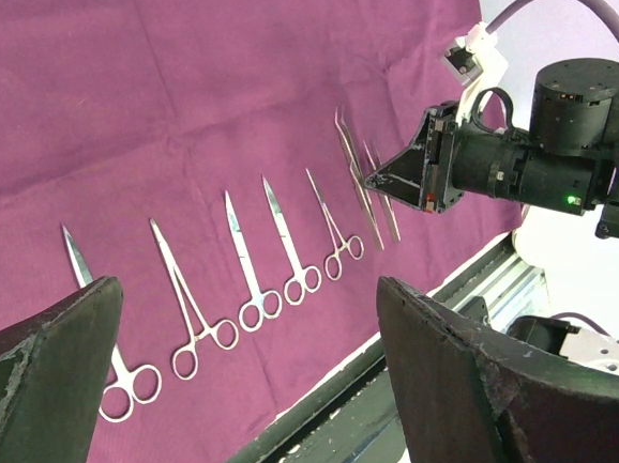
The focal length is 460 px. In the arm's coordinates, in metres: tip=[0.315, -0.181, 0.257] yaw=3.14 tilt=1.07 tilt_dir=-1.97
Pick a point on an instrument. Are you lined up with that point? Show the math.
Instrument: at (123, 384)
Going straight down, the gripper lands at: (62, 265)
Offset right in the image ≈ 0.050 m
Offset up in the image ≈ -0.095 m
Image right, in the arm's axes = (cos(yaw), sin(yaw)) = (cos(3.14), sin(3.14)) = (-1.000, 0.002)
Image up, in the arm's axes = (-sin(yaw), cos(yaw)) = (-0.002, -1.000)
Move = offset right × image right + offset up × image up = 0.050 × (-1.000, 0.002) + (-0.095) × (-0.002, -1.000) = (-0.050, 0.095) m
Target = tip + move = (0.315, -0.181) + (-0.050, 0.095) = (0.265, -0.086) m
Distance to move = √((-0.050)² + 0.095²) = 0.107 m
Lined up (within 0.02 m)? 0.107 ≥ 0.02, so no
